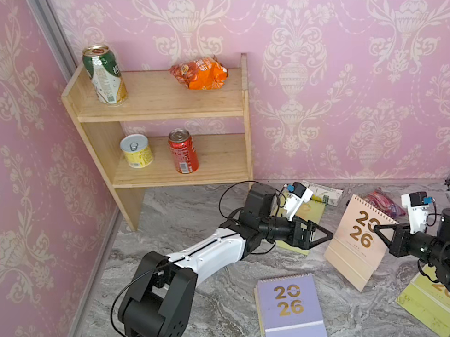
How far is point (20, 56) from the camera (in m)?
0.753
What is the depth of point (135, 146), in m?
0.942
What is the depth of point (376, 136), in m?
1.113
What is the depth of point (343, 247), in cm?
91.8
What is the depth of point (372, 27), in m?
0.850
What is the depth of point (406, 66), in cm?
92.7
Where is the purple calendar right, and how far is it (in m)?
(294, 329), 0.855 m
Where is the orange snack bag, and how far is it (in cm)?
(209, 73), 77.9 cm
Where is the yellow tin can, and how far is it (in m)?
(136, 148), 0.939 m
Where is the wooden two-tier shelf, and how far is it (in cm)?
(150, 96), 82.1 cm
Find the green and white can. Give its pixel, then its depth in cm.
(100, 63), 71.1 cm
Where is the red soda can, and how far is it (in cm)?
(184, 150), 88.3 cm
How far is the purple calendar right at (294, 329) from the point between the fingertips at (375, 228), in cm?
32.5
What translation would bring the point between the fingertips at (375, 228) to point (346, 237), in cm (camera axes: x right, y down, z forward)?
-5.9, 2.7, 6.3
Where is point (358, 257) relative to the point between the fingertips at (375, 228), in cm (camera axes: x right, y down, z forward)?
-3.3, 7.7, 4.1
